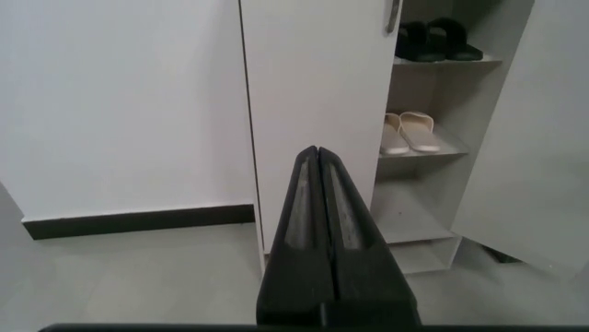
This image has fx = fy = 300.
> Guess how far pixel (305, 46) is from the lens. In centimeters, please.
Depth: 49.9 centimeters.
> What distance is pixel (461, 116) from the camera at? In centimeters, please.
Roughly 69.2 centimeters.
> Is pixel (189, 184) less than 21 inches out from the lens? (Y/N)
N
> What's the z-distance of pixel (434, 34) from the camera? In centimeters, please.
About 62.3 centimeters.
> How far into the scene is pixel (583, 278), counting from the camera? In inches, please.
Close to 32.1 inches.
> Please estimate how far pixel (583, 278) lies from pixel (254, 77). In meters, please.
Close to 1.020 meters.
